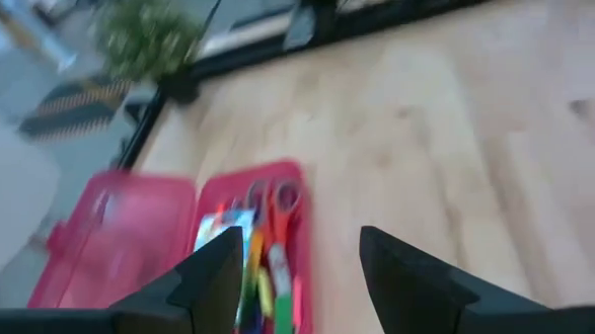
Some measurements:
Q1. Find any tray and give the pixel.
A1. x=291, y=314

